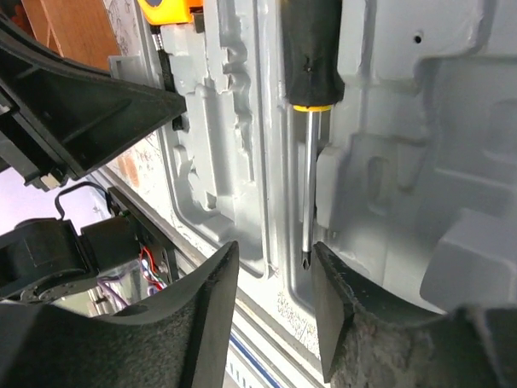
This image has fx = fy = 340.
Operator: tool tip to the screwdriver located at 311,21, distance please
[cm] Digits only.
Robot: 9.0
